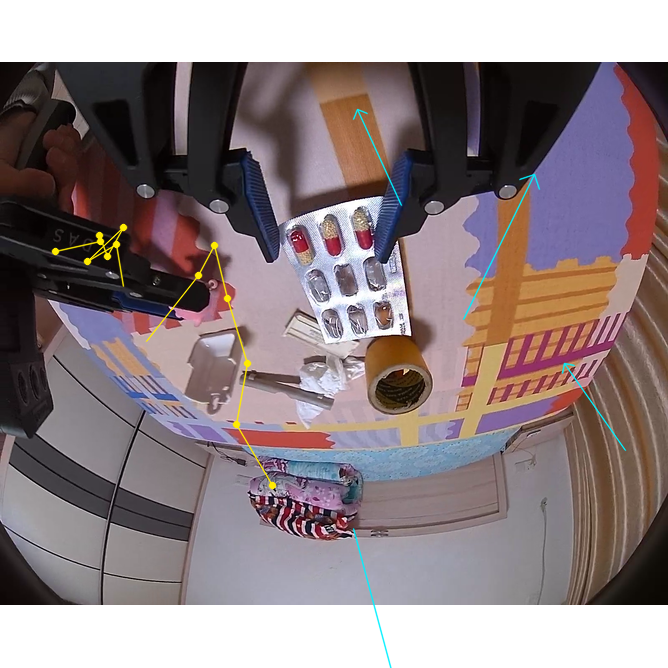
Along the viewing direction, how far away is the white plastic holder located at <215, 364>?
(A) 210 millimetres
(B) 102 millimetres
A
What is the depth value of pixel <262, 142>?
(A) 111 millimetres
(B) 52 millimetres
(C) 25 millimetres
A
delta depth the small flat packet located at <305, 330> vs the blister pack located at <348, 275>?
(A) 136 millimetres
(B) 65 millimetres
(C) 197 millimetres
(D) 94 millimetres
B
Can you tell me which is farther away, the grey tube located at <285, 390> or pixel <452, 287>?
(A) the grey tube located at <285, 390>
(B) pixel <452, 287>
A
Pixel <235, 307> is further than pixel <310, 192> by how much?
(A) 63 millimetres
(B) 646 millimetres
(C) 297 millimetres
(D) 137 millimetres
A
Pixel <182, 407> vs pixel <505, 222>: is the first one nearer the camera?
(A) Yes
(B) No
B
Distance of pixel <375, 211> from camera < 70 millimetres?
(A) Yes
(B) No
B
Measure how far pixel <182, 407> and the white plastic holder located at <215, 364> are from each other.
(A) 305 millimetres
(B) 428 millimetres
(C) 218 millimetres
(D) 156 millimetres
C
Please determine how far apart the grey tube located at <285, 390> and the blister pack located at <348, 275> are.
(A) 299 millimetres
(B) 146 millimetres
B
